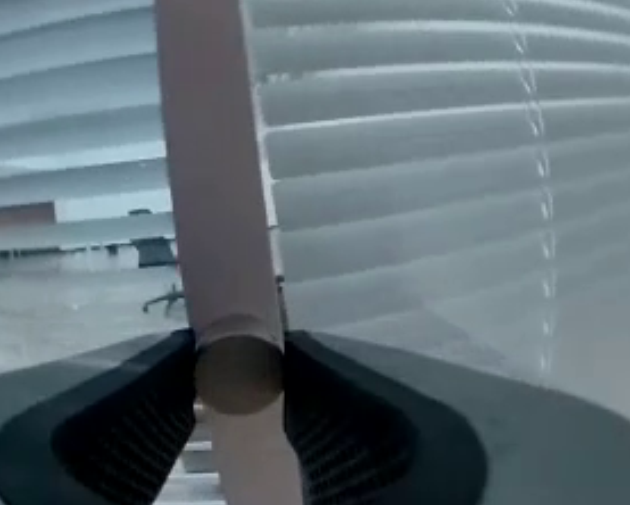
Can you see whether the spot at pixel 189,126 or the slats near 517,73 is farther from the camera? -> the slats near 517,73
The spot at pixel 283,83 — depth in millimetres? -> 134 mm
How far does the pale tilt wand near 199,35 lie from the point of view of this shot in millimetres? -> 103 mm
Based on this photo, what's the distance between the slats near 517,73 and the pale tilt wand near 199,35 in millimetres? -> 164 mm
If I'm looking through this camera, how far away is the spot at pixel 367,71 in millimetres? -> 142 mm
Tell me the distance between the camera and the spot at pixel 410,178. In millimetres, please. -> 157 mm
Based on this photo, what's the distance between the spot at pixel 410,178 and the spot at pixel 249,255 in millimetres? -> 83 mm
